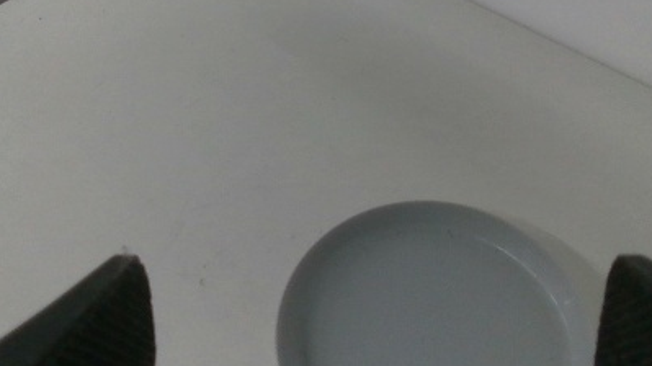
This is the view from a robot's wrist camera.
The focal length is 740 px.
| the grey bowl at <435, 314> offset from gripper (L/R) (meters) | 0.056 to the right |
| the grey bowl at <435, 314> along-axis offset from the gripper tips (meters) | 0.307 |
